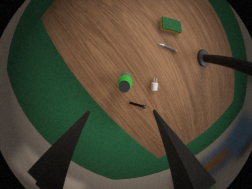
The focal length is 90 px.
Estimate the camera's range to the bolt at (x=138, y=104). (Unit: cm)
37.4 centimeters
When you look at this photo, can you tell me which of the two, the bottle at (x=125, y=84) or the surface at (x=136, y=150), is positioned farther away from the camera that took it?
the surface at (x=136, y=150)
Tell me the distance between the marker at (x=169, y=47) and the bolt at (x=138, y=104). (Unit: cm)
27.9 centimeters
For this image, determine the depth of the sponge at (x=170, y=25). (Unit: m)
0.224 meters
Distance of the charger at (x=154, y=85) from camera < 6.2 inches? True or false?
false
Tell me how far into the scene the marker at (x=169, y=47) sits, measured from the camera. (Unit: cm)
27.7 centimeters
